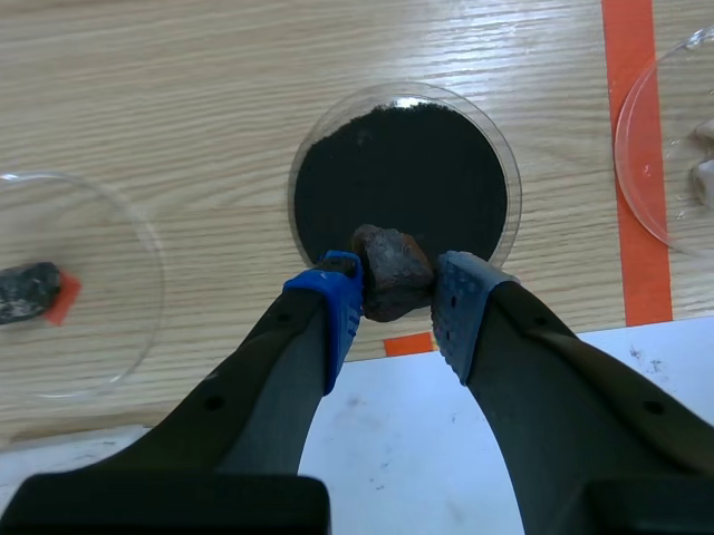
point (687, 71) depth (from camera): 17.7 cm
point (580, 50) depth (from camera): 17.6 cm
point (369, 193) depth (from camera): 17.7 cm
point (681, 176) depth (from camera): 17.9 cm
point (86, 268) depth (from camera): 17.9 cm
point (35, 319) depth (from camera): 18.0 cm
